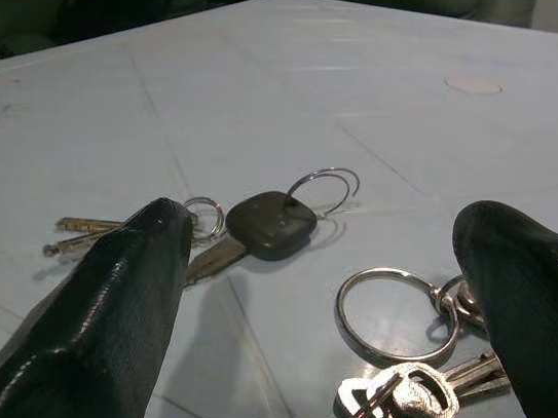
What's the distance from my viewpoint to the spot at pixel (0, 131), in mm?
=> Approximately 254 mm.
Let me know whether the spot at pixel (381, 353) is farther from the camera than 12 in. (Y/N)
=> N
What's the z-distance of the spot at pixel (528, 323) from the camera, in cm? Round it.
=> Approximately 7 cm.
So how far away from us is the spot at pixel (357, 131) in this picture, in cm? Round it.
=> Roughly 28 cm.
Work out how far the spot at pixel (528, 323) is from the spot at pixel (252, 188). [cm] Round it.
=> 15 cm
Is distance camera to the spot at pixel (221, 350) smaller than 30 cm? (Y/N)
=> Y
